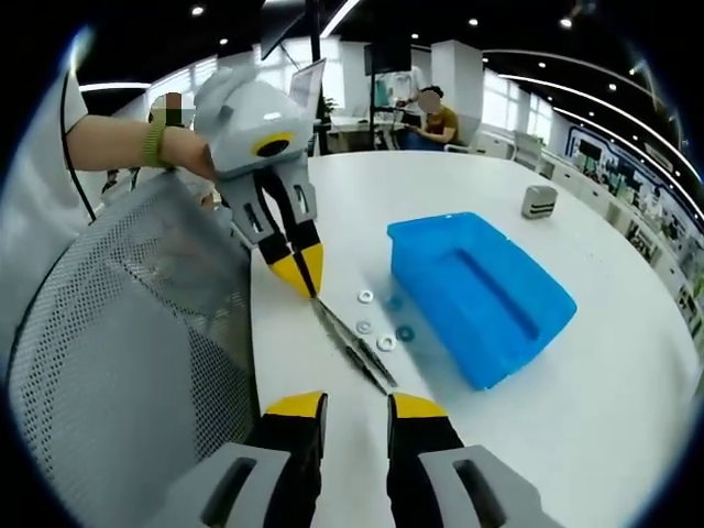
Input: Camera distance of point (354,103)?
Output: 299.0 cm
Input: Along the optical axis, what's the offset from point (455,223) to point (496,172)?
Output: 37.2 cm
Input: Figure out the depth difference between point (350,99) and the closer point (387,107)
Output: 155.4 cm
Input: Am I right that point (494,274) is closer to the camera than point (352,469), or not?
Output: No
